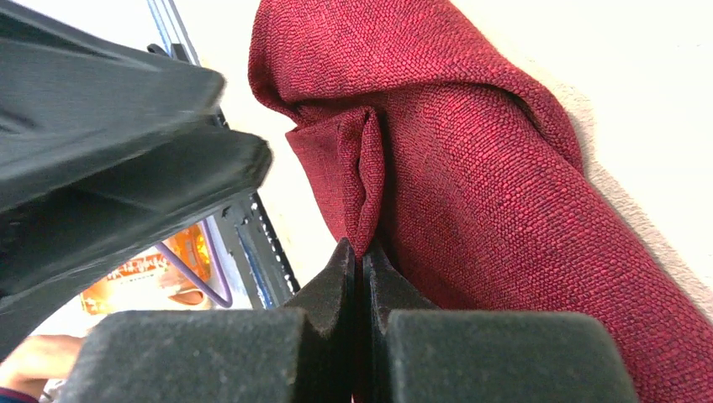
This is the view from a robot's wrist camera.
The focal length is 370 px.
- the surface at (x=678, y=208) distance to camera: 77 millimeters
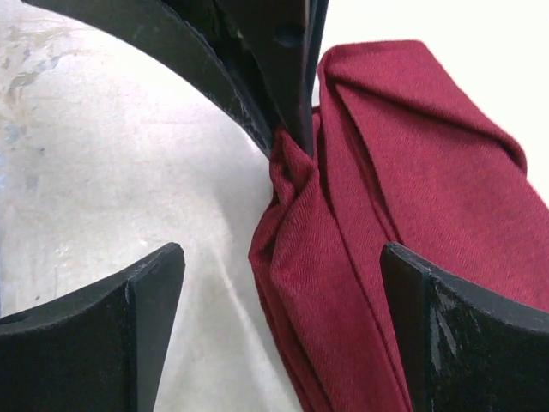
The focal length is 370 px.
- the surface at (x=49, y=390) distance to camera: 67 millimeters
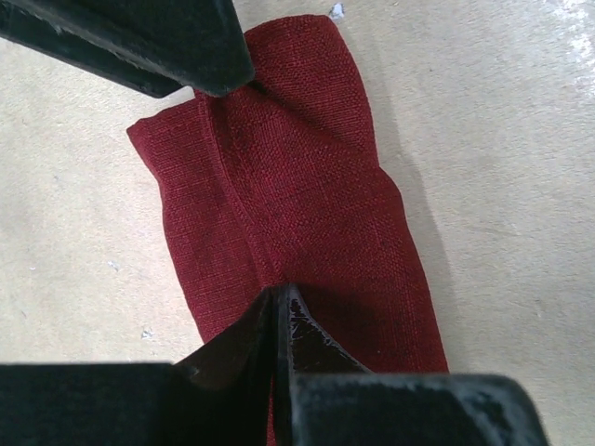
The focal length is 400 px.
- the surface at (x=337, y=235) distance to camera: 136 millimeters
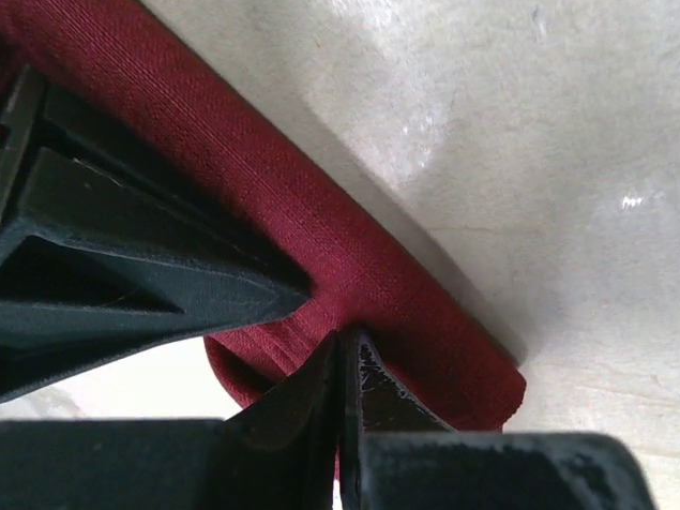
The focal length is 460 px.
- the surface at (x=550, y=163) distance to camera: 101 millimeters
